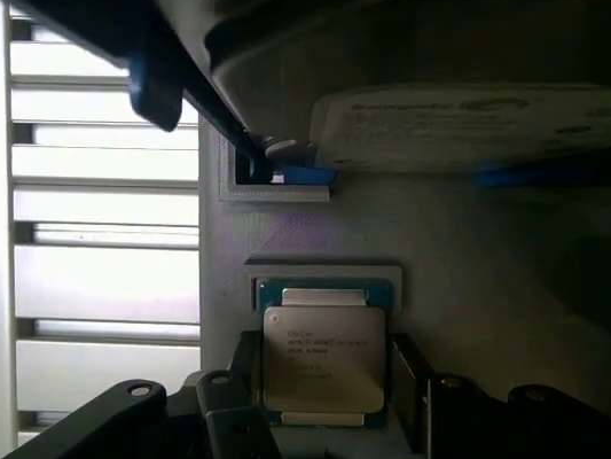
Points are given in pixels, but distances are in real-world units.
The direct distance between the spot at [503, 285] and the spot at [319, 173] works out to 0.083 metres.
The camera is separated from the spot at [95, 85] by 0.173 metres.
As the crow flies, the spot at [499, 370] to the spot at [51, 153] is 0.196 metres.
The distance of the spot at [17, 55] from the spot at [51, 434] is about 0.154 metres.
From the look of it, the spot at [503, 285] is 0.175 metres from the camera.
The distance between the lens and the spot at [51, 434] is 0.081 metres.
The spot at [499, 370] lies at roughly 0.177 metres from the camera.
